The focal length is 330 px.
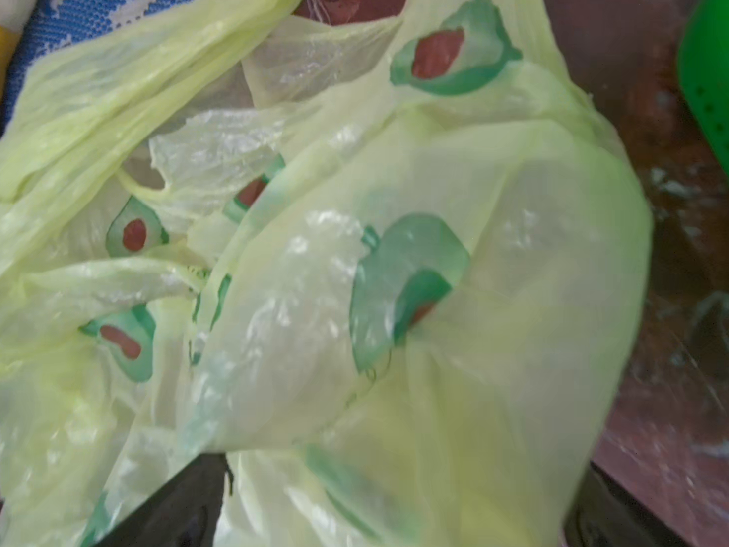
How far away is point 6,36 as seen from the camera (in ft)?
0.713

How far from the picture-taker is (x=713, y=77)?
104mm

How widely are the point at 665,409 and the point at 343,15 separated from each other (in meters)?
0.228

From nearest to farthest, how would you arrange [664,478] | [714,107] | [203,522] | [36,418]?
1. [203,522]
2. [714,107]
3. [664,478]
4. [36,418]

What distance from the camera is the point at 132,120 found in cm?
13.4

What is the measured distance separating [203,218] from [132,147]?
3.6cm

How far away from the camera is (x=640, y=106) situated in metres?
0.135

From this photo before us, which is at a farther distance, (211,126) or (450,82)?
(211,126)

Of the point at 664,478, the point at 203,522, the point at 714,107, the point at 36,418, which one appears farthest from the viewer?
the point at 36,418

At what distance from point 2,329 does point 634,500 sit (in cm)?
23.4

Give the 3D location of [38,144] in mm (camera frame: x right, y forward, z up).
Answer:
(-122, 134, 45)

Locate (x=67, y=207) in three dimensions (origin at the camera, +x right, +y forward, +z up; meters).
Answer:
(-0.115, 0.139, 0.024)

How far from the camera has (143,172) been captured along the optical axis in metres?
0.151

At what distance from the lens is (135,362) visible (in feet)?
0.547

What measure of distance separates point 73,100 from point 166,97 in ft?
0.113

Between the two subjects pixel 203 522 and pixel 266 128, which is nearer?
pixel 203 522

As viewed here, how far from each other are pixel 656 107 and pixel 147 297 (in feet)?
0.776

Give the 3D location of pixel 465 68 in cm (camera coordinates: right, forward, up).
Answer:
(2.8, 8.9, 5.2)

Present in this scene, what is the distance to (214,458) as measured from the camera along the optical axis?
92 mm

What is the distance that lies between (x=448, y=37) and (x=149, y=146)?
0.410 ft

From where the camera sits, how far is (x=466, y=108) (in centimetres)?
8.8

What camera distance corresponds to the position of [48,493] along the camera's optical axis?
0.582ft
